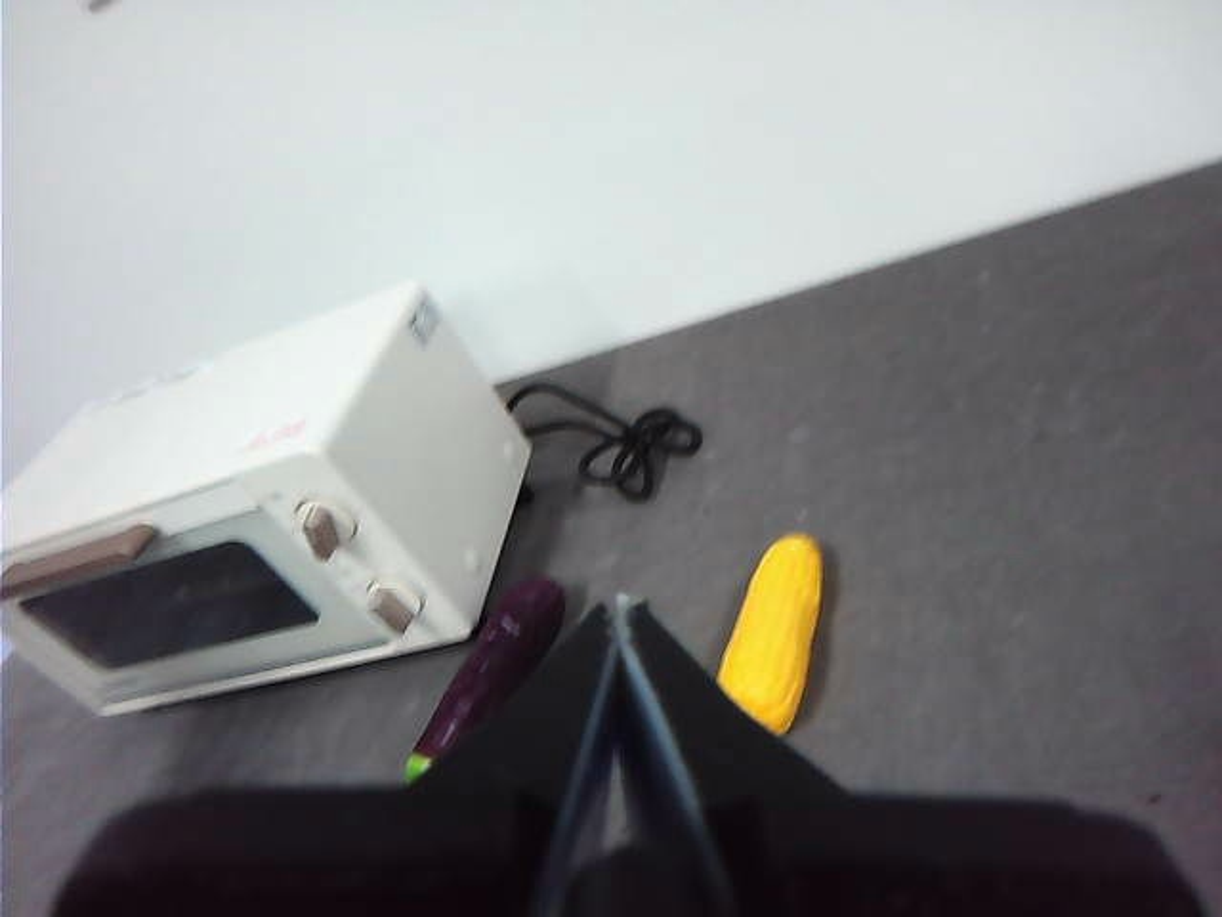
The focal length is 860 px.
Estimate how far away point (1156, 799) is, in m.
0.360
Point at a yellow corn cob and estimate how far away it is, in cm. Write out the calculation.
Pixel: (766, 660)
Opposite edges: (740, 617), (812, 641)
Size in pixels = sqrt((812 - 740)^2 + (641 - 617)^2) = 76 px
Real size ≈ 4.1 cm
Distance from the camera = focal length * real size / size in pixels = 860 * 4.1 / 76 = 46.4 cm
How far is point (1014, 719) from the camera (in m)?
0.412
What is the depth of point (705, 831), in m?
0.072
